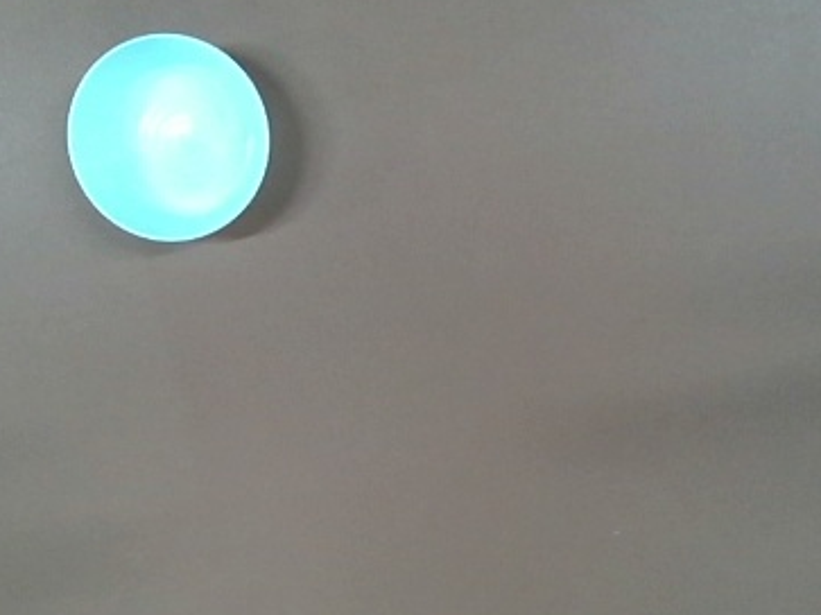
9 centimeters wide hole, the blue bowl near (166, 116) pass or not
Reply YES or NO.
NO.
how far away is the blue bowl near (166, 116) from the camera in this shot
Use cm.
54.9 centimeters.
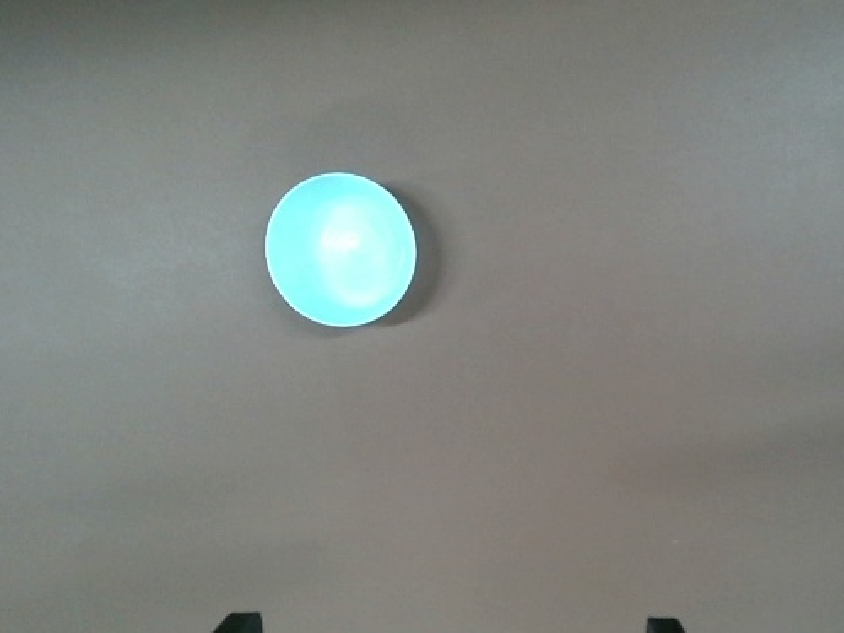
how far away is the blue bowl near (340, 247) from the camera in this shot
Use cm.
55.4 centimeters.
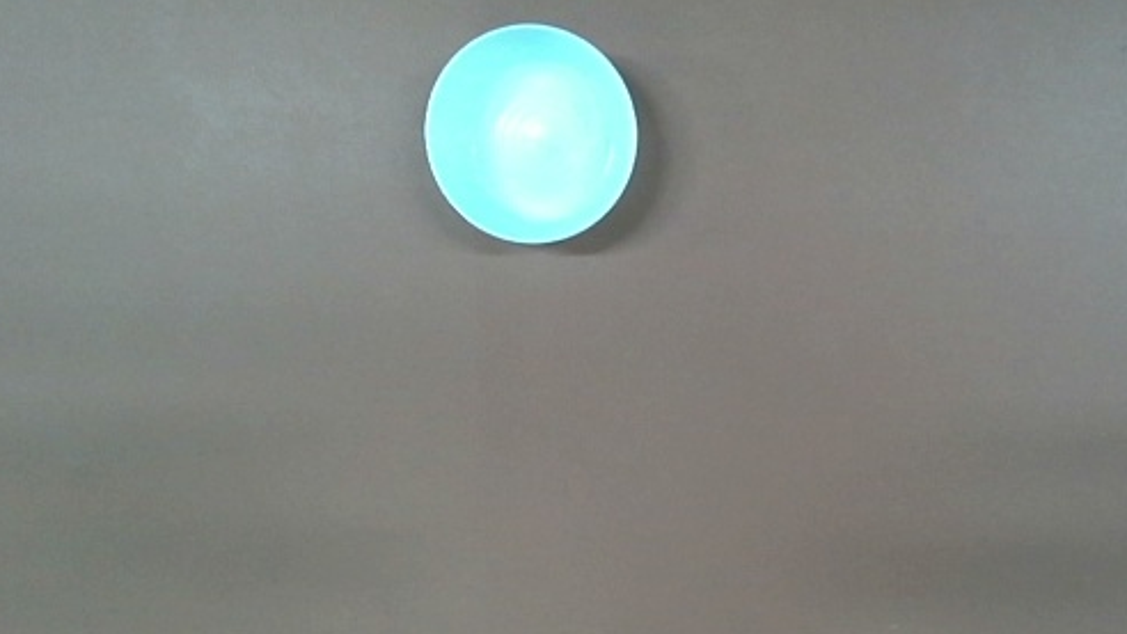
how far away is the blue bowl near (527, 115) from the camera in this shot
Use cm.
53.6 centimeters.
